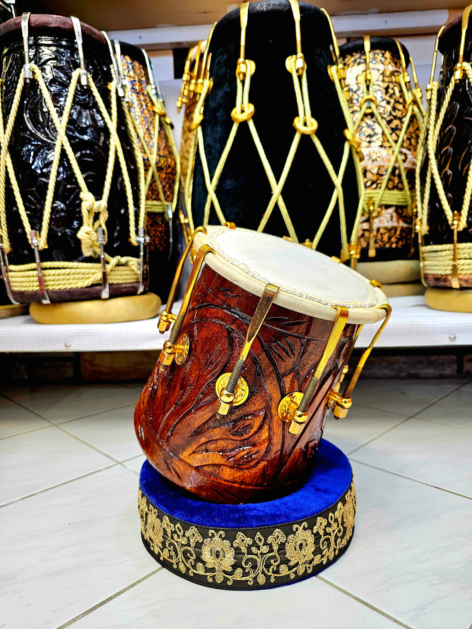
1. depth of the carved wooden drum at (253,366)
In centimetres, please. Round it.
50 cm.
2. How far is it from the gold rope knot at (89,224) over to the blue velvet cushion ring at (251,528) (centimetres)? Round it.
The distance is about 52 cm.
3. Would you say the gold rope knot at (89,224) or the blue velvet cushion ring is farther from the camera?
The gold rope knot lies farther out.
4. I need to know: is the metal tension rod at (234,378) over 90 cm from the camera? (Y/N)
N.
5. distance from the carved wooden drum at (253,366) to point (342,20) (centimetres)? Round it.
Approximately 97 cm.
6. By how much does the camera's distance to point (361,107) exceed its distance to point (4,99) (centimetres)? Round it.
My estimate is 19 cm.
7. camera to point (342,20) distance pls
In centimetres, please. Round it.
Roughly 114 cm from the viewpoint.
